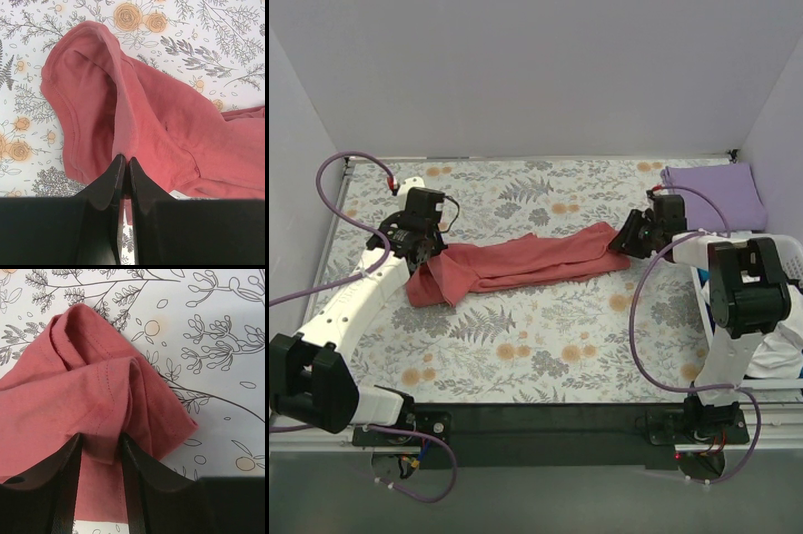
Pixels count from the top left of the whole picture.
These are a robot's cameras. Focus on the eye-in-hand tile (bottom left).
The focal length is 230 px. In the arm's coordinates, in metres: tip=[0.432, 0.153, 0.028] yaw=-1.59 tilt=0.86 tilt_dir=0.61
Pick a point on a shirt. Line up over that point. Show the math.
Shirt: at (101, 441)
Going straight down, the gripper lands at: (100, 438)
Offset right in the image ≈ 0.006 m
Offset up in the image ≈ 0.001 m
Image right, in the arm's axes = (cos(yaw), sin(yaw)) = (cos(-1.59), sin(-1.59)) = (-0.019, -1.000)
Image up, in the arm's axes = (-sin(yaw), cos(yaw)) = (1.000, -0.019)
Move = offset right × image right + offset up × image up = 0.006 × (-0.019, -1.000) + 0.001 × (1.000, -0.019) = (0.001, -0.006) m
New position = tip + move = (0.432, 0.153) + (0.001, -0.006) = (0.433, 0.147) m
Distance to move = √(0.001² + (-0.006)²) = 0.006 m
Lined up before the move (within 0.02 m)? 0.006 < 0.02, so yes
